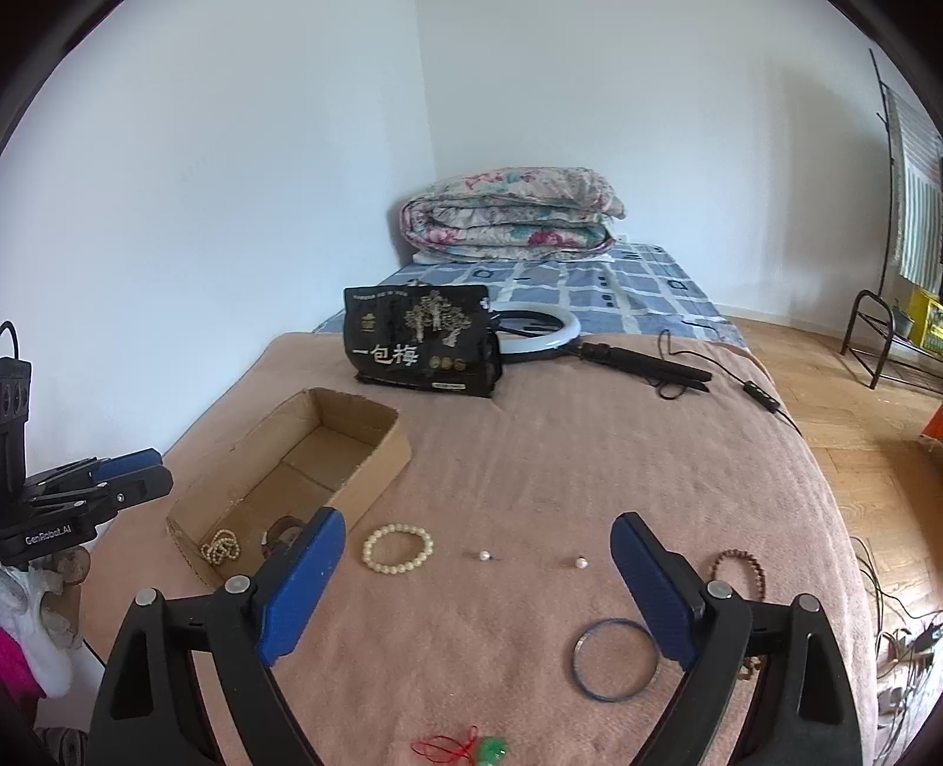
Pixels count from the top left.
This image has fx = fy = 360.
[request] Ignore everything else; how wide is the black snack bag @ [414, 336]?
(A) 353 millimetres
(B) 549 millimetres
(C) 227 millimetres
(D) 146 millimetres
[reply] D
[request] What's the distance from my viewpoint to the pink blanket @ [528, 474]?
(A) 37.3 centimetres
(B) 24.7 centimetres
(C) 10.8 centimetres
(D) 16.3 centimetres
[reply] A
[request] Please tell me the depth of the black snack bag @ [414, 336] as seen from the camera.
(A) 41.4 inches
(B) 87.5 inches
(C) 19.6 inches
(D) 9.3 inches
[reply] C
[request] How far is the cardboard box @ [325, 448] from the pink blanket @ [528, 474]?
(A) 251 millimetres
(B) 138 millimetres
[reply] A
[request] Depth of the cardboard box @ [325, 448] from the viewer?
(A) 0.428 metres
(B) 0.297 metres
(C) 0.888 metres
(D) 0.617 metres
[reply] A
